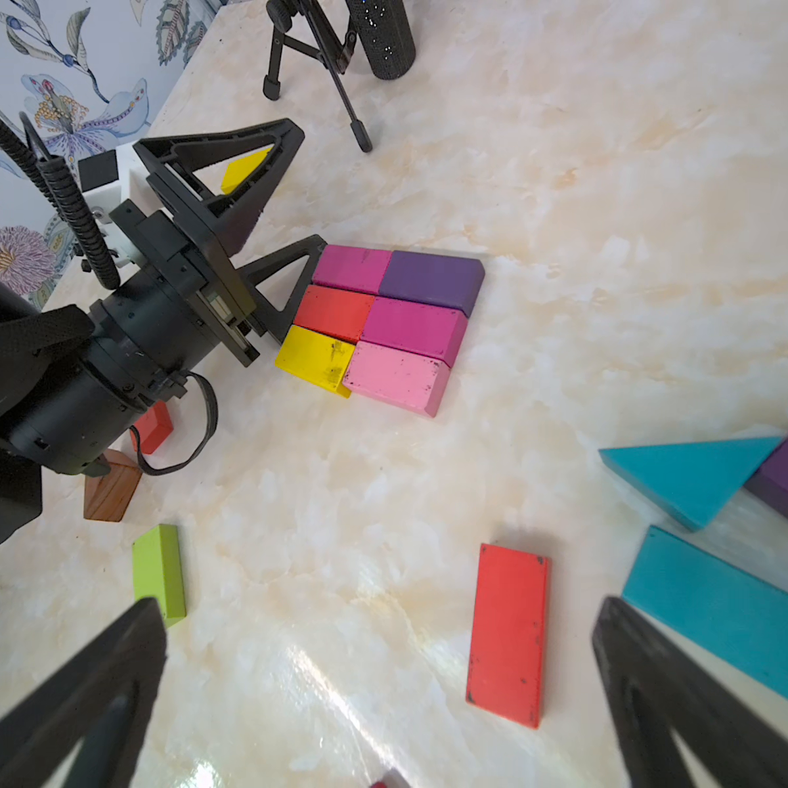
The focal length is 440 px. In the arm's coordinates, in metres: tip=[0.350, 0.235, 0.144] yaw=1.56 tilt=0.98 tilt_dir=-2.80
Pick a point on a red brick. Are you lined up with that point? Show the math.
Red brick: at (508, 635)
Where the gripper would land, going straight down: (505, 614)
Gap right in the picture: about 0.000 m
Gap up in the picture: about -0.007 m
Picture right, in the arm's axes = (cos(yaw), sin(yaw)) = (cos(1.56), sin(1.56)) = (0.011, 1.000)
Picture up, in the arm's axes = (-sin(yaw), cos(yaw)) = (-1.000, 0.011)
Move = gap right * picture right + gap up * picture up = 0.000 * (0.011, 1.000) + (-0.007) * (-1.000, 0.011) = (0.007, 0.000) m
Goal = tip + move = (0.350, 0.235) + (0.007, 0.000) = (0.357, 0.235) m
Distance to move = sqrt(0.007^2 + 0.000^2) = 0.007 m
Lined up (within 0.02 m)? 0.007 < 0.02, so yes
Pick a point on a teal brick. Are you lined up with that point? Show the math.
Teal brick: at (738, 618)
Where the gripper would land, going straight down: (505, 614)
Gap right in the picture: about 0.082 m
Gap up in the picture: about 0.000 m
Picture right, in the arm's axes = (cos(yaw), sin(yaw)) = (cos(1.56), sin(1.56)) = (0.011, 1.000)
Picture up, in the arm's axes = (-sin(yaw), cos(yaw)) = (-1.000, 0.011)
Move = gap right * picture right + gap up * picture up = 0.082 * (0.011, 1.000) + 0.000 * (-1.000, 0.011) = (0.001, 0.082) m
Goal = tip + move = (0.350, 0.235) + (0.001, 0.082) = (0.351, 0.317) m
Distance to move = sqrt(0.001^2 + 0.082^2) = 0.082 m
Lined up (within 0.02 m)? 0.082 >= 0.02, so no
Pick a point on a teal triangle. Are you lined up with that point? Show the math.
Teal triangle: at (689, 474)
Where the gripper would land, going straight down: (505, 614)
Gap right in the picture: about 0.077 m
Gap up in the picture: about 0.045 m
Picture right, in the arm's axes = (cos(yaw), sin(yaw)) = (cos(1.56), sin(1.56)) = (0.011, 1.000)
Picture up, in the arm's axes = (-sin(yaw), cos(yaw)) = (-1.000, 0.011)
Move = gap right * picture right + gap up * picture up = 0.077 * (0.011, 1.000) + 0.045 * (-1.000, 0.011) = (-0.044, 0.077) m
Goal = tip + move = (0.350, 0.235) + (-0.044, 0.077) = (0.306, 0.312) m
Distance to move = sqrt((-0.044)^2 + 0.077^2) = 0.089 m
Lined up (within 0.02 m)? 0.089 >= 0.02, so no
